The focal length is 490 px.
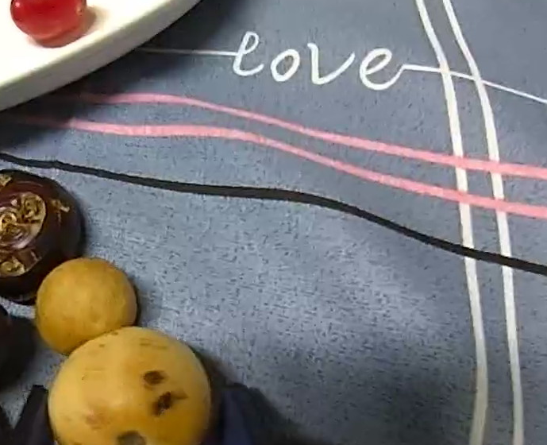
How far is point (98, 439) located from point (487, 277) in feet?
0.381

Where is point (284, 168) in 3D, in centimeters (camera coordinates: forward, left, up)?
(15.4, -0.4, 1.7)

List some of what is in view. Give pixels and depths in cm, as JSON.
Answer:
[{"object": "large tan fruit", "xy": [129, 403], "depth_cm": 9.5}, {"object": "blue tablecloth", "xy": [343, 265], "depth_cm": 13.8}]

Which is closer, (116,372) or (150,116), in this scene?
(116,372)

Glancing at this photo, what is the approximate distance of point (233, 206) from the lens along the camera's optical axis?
0.150m

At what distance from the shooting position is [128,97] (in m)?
0.175

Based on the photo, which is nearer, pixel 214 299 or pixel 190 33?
pixel 214 299

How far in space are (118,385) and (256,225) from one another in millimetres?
66

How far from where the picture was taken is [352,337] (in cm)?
12.9

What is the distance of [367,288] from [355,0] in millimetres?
135

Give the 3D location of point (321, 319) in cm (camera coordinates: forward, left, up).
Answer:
(13.2, -1.4, -2.6)

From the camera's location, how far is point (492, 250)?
0.143m

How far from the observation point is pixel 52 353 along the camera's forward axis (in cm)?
12.9

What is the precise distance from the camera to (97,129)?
0.553ft

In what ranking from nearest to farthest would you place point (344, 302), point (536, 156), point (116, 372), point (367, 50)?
point (116, 372)
point (344, 302)
point (536, 156)
point (367, 50)

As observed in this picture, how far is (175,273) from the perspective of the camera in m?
0.140

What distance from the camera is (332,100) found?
175mm

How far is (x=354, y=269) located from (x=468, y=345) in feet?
0.130
